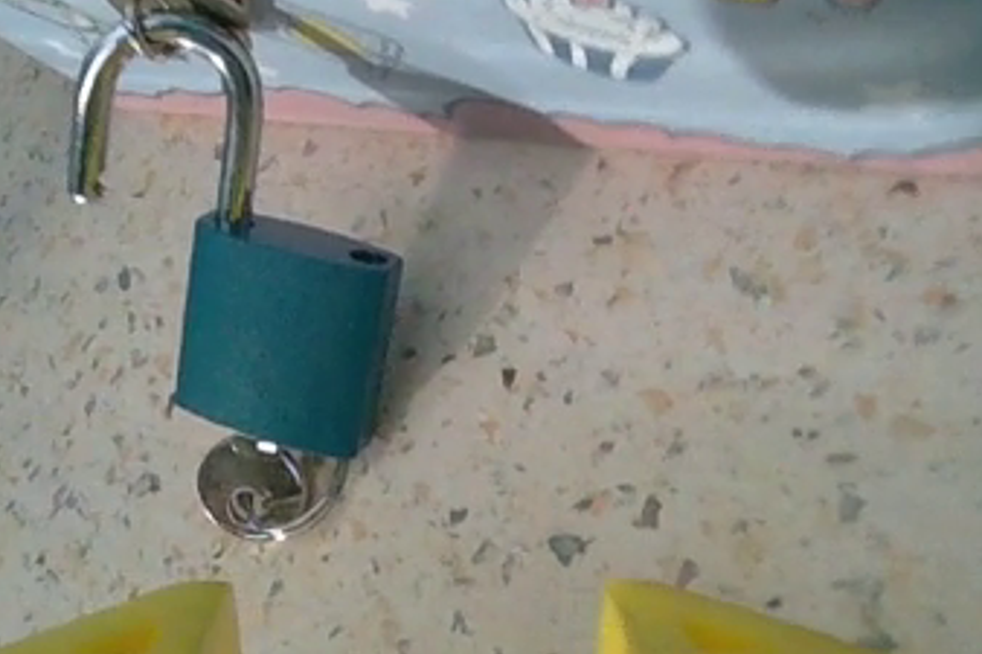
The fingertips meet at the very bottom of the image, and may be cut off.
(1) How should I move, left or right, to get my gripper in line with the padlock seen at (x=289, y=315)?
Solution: Left
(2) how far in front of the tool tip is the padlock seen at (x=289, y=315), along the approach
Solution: 4.4 cm
